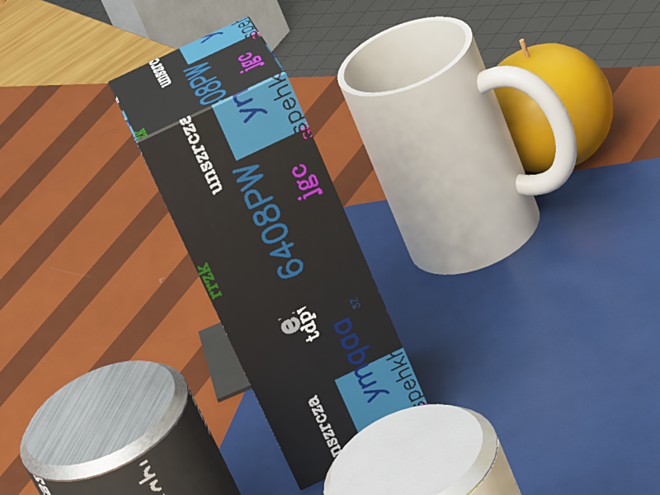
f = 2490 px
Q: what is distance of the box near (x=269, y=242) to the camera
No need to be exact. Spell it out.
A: One thousand fifty-three millimetres.
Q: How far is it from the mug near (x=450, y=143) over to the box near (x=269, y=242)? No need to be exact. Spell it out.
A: One hundred fifty-four millimetres.
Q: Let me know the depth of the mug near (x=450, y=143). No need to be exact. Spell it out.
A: One thousand one hundred seventy-five millimetres.
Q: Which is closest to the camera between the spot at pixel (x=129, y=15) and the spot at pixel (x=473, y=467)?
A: The spot at pixel (x=473, y=467).
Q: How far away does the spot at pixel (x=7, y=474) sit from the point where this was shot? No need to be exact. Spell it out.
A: One thousand two hundred ten millimetres.
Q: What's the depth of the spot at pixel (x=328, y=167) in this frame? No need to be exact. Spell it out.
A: One thousand three hundred forty-seven millimetres.
